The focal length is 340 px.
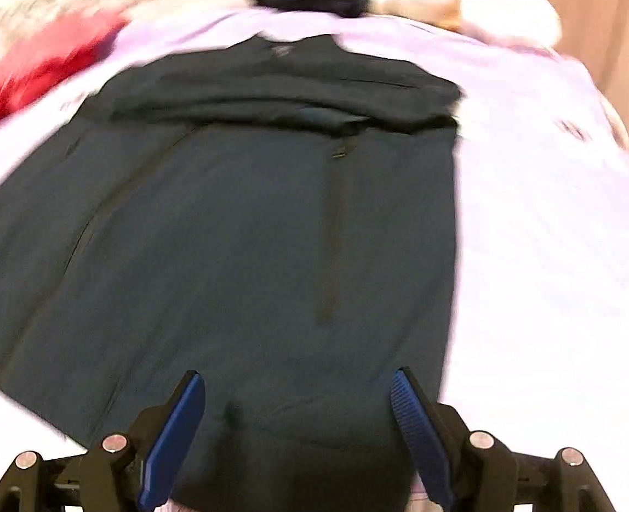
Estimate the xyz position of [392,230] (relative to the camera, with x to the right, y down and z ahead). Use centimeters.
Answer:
(5.3, -1.8, 22.6)

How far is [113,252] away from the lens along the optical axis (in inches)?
8.12

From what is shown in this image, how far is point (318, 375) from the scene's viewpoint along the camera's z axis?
0.155m

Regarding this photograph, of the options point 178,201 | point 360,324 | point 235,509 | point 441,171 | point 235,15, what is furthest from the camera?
point 235,15

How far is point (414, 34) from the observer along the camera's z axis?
577mm

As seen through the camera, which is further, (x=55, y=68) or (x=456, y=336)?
(x=55, y=68)

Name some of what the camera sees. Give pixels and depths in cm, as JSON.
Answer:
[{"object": "dark jacket", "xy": [250, 260], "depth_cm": 20.7}]

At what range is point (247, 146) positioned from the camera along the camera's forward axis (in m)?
0.295

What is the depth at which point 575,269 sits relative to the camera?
225 millimetres

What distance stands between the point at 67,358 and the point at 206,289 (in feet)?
0.322

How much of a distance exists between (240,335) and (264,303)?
23 mm

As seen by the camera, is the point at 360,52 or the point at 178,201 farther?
the point at 360,52

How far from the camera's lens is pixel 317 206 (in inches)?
9.51

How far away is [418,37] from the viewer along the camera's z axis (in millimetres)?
576

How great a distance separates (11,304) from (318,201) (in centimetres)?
25.0

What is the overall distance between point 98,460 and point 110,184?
26.8 centimetres

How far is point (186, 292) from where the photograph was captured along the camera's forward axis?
18.8 cm

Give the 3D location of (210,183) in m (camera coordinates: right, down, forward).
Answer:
(-0.082, -0.059, 0.256)
